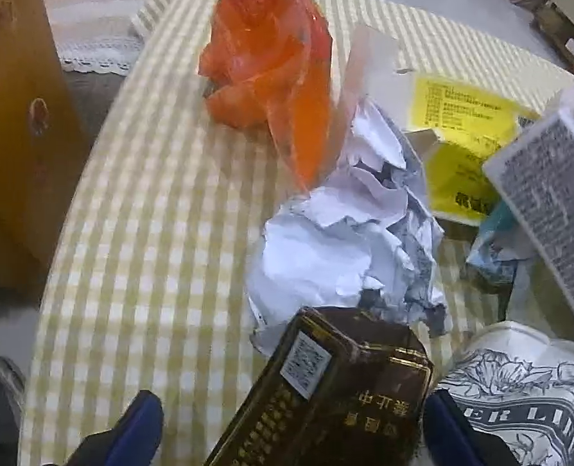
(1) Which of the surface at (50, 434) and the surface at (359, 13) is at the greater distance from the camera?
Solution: The surface at (359, 13).
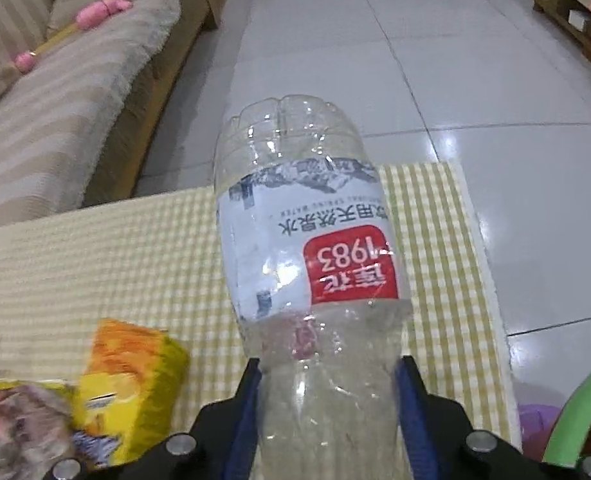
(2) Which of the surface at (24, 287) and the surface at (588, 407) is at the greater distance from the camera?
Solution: The surface at (24, 287).
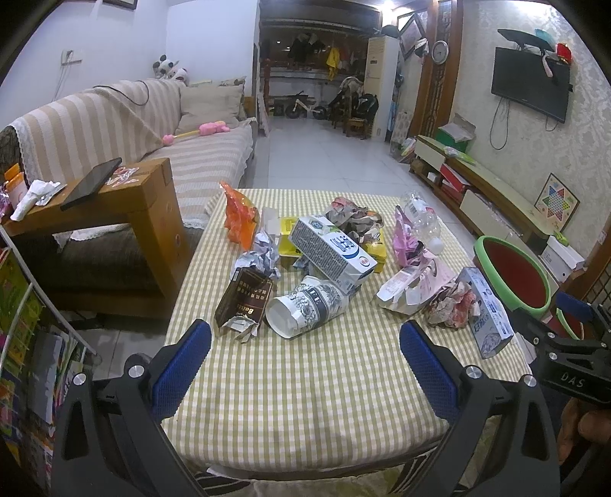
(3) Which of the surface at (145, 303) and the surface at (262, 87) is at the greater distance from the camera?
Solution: The surface at (262, 87).
